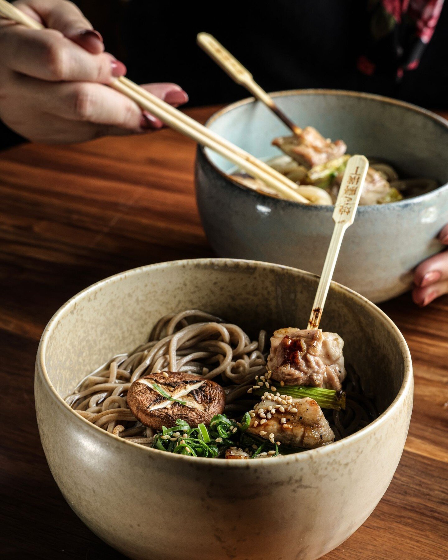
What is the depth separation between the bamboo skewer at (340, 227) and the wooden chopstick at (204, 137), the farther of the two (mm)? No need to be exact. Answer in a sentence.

The depth of the wooden chopstick at (204, 137) exceeds that of the bamboo skewer at (340, 227) by 77 mm.

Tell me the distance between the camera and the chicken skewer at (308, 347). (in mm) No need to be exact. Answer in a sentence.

The chicken skewer at (308, 347) has a depth from the camera of 397 mm.

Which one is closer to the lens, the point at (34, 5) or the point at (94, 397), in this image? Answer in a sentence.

Measured from the camera, the closer of the point at (34, 5) and the point at (94, 397) is the point at (94, 397).

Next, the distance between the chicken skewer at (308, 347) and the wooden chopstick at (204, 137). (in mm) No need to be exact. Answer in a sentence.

The straight-line distance between the chicken skewer at (308, 347) and the wooden chopstick at (204, 137) is 166 mm.

